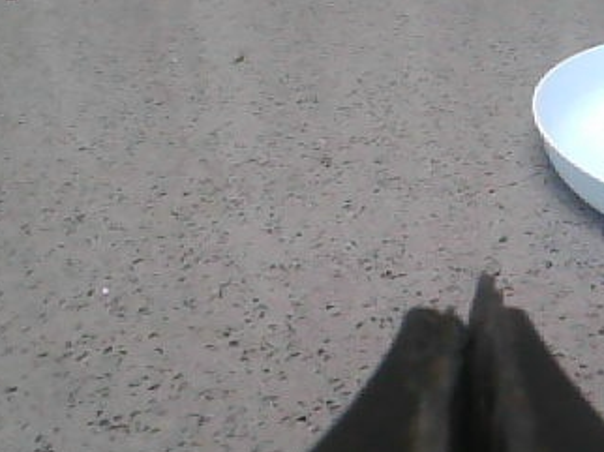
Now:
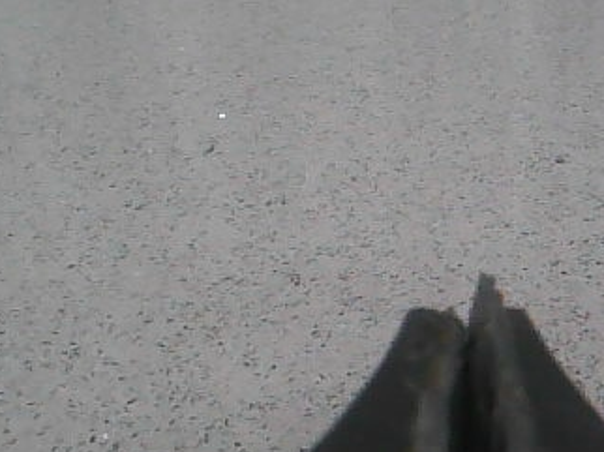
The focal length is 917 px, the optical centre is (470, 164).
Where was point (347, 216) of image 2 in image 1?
[385, 128]
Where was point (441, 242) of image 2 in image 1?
[488, 151]
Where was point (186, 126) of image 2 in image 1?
[216, 53]
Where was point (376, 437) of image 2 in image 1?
on the gripper
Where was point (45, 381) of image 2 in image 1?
[47, 265]
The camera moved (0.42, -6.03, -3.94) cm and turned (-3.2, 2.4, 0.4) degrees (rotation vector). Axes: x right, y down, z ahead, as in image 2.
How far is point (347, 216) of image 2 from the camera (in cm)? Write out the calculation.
Same point in image 1: (385, 128)
Lens distortion: small
With the camera's turn undone = (385, 128) rotated by (3.2, -2.4, -0.4) degrees = (345, 77)
Parallax in y = 77 - 216 = -139 px
Pixels from centre = 77 - 164 = -87 px
Depth = (focal length * move down - pixels from centre * move ahead) / parallax = (917 * (-6.03) - (-87) * (-3.94)) / (-139) = (-5529.51 - 342.78) / (-139) = -5872.29 / (-139) = 42.2 cm
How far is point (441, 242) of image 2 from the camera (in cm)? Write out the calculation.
Same point in image 1: (488, 151)
Lens distortion: small
With the camera's turn undone = (488, 151) rotated by (3.2, -2.4, -0.4) degrees = (449, 100)
Parallax in y = 100 - 242 = -142 px
Pixels from centre = 100 - 164 = -64 px
Depth = (focal length * move down - pixels from centre * move ahead) / parallax = (917 * (-6.03) - (-64) * (-3.94)) / (-142) = (-5529.51 - 252.16) / (-142) = -5781.67 / (-142) = 40.7 cm
